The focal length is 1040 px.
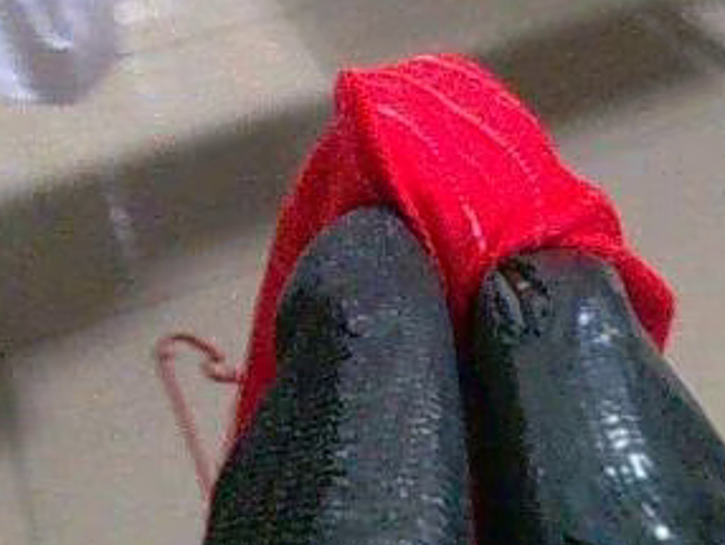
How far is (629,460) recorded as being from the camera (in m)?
0.06

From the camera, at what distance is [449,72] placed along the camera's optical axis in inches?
3.73

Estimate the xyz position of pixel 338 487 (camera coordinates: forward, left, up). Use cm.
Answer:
(6.1, 0.1, -1.2)

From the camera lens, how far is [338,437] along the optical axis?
0.06 meters

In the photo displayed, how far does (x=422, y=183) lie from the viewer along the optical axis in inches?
3.22

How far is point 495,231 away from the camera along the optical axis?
8.0 centimetres

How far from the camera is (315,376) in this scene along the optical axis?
6.8cm

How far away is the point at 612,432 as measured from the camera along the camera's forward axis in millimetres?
63

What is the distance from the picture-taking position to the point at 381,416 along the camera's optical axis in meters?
0.06

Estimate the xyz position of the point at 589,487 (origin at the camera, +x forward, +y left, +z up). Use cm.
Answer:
(6.0, -1.3, -1.2)

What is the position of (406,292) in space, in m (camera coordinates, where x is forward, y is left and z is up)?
(0.073, -0.003, -0.001)

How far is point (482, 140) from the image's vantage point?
0.09 metres
